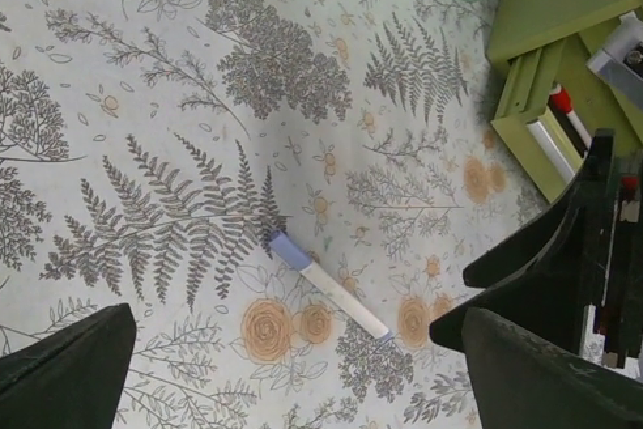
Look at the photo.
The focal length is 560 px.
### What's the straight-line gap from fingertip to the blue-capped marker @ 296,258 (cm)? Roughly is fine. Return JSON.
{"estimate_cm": 21}

